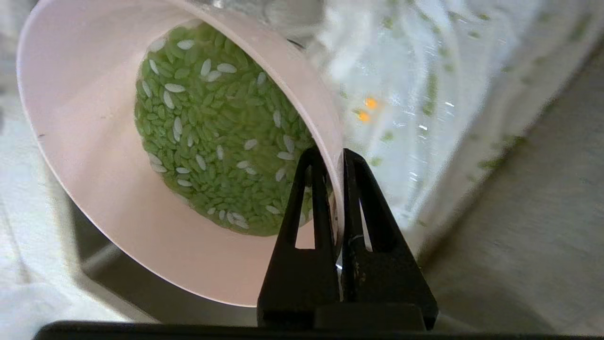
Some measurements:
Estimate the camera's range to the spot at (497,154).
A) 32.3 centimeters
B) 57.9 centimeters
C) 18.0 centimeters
A

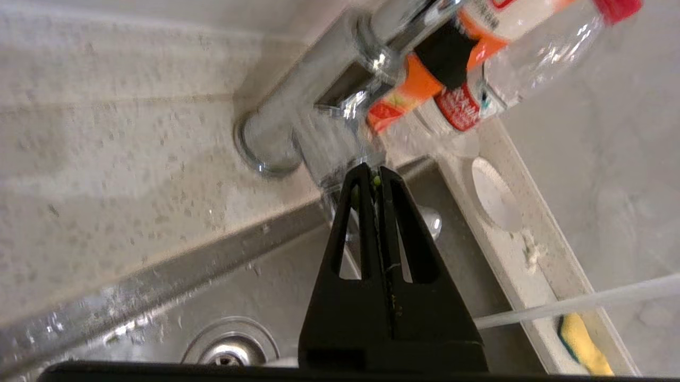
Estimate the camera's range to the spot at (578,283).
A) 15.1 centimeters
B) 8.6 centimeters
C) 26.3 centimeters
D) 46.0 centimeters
D

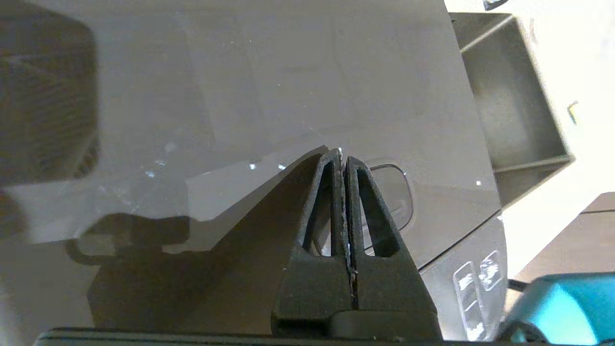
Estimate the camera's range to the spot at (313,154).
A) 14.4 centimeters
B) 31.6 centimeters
A

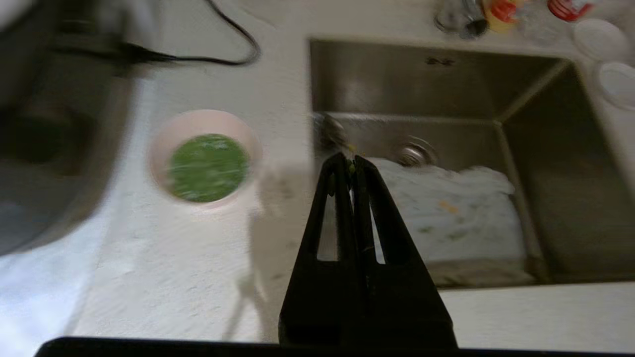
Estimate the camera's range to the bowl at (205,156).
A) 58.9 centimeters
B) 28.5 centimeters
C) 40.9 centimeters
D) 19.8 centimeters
C

